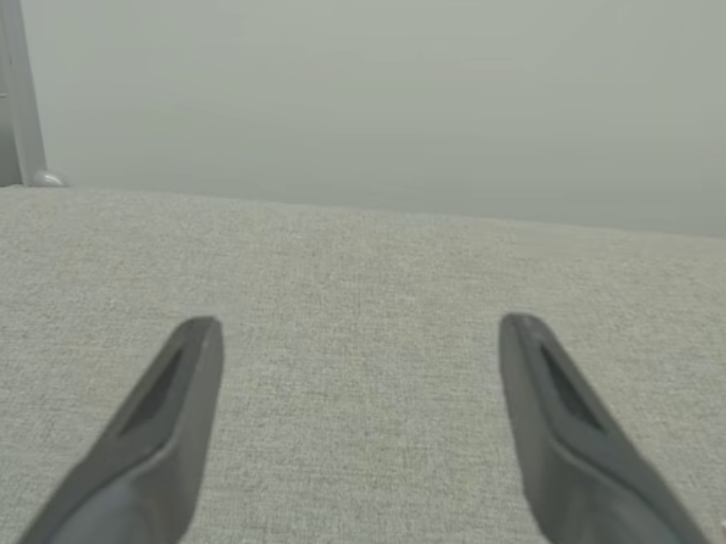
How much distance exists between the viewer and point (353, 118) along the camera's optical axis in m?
0.69

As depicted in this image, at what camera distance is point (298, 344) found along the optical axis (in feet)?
1.08

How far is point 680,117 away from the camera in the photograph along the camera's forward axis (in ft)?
2.19

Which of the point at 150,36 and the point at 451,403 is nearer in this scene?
the point at 451,403

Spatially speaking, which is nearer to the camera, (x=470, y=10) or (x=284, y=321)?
(x=284, y=321)

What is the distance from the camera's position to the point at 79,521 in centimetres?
6.8

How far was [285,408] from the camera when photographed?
29.3 centimetres

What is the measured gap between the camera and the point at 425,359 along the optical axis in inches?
12.92

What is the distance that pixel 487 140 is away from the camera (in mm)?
690

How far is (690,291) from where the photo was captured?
1.329 ft

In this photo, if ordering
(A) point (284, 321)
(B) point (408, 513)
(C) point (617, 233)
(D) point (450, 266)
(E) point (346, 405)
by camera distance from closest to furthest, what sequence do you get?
(B) point (408, 513) → (E) point (346, 405) → (A) point (284, 321) → (D) point (450, 266) → (C) point (617, 233)

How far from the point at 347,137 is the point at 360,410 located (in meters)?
0.45

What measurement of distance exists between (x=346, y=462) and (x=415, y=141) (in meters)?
0.47

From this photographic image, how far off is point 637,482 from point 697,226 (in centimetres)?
72.7

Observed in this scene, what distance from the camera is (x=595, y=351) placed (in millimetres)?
343

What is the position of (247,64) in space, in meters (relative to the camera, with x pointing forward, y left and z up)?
(0.662, 0.109, 0.198)

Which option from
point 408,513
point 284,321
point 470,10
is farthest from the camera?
point 470,10

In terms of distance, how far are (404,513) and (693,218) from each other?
584 millimetres

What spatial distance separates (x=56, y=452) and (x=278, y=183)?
1.616 ft

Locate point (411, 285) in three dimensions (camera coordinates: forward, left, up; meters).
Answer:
(0.384, -0.026, -0.007)

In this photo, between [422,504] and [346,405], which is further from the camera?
[346,405]

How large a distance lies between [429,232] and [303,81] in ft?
0.94

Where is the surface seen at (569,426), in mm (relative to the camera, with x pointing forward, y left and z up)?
(83, -24, -18)
